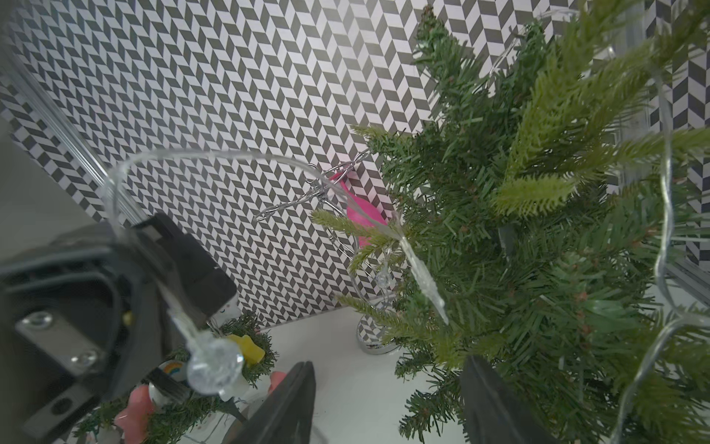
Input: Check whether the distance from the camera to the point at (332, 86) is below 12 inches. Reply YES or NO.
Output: NO
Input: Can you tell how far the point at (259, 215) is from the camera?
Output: approx. 26.4 inches
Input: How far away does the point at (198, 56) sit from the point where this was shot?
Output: approx. 20.5 inches
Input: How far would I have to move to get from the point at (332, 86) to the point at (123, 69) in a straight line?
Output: approx. 19.6 inches
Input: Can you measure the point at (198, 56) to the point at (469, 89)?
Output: approx. 24.2 inches
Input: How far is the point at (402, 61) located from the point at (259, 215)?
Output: approx. 19.1 inches
